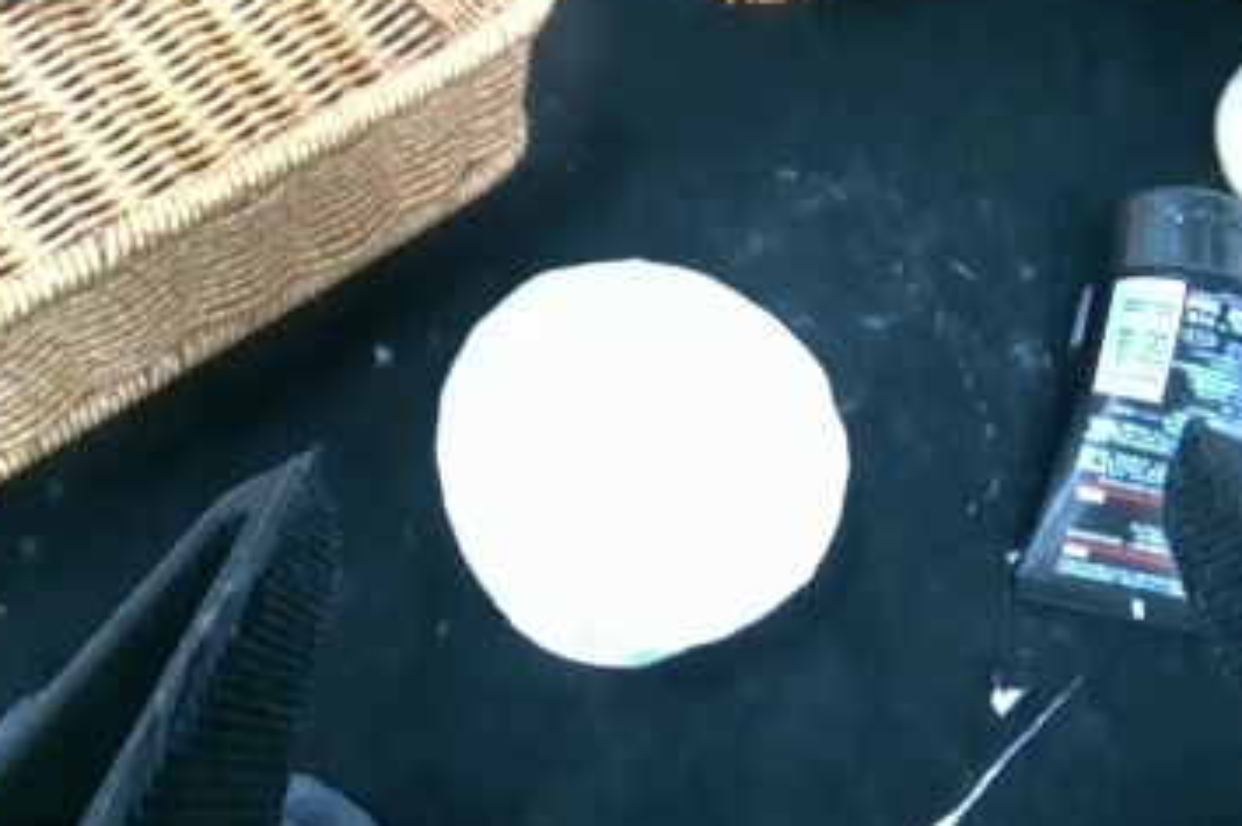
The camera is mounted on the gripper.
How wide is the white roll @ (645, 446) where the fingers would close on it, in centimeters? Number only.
10.4
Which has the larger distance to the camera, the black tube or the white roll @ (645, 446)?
black tube
